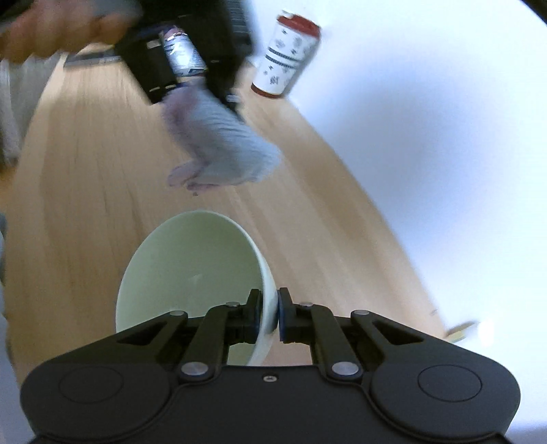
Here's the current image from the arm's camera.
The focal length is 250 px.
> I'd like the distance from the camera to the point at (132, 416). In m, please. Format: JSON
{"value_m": 0.037}
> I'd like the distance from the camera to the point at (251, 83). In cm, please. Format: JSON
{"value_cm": 47.4}
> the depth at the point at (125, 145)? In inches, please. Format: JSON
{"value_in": 10.5}
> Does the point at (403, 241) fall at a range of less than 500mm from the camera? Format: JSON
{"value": true}
